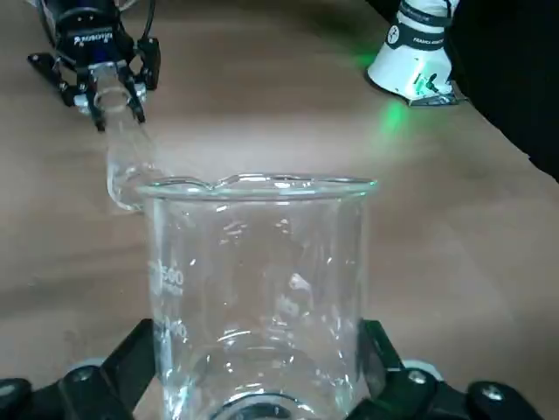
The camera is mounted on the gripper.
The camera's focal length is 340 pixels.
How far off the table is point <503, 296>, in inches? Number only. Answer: 0.0
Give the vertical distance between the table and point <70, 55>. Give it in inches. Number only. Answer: 5.6
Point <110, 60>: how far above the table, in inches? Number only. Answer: 5.4
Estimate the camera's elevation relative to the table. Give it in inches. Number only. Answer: 16.2
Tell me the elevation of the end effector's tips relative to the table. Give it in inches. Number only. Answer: 10.2
